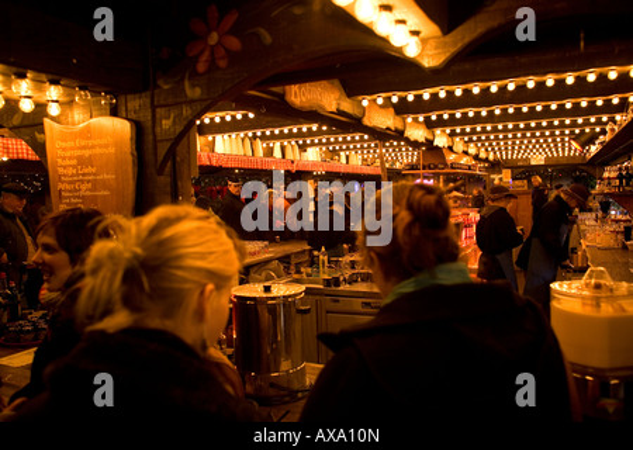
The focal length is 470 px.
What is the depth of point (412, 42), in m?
3.256
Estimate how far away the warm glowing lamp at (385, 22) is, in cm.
301.7
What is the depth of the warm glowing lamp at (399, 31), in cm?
311.5
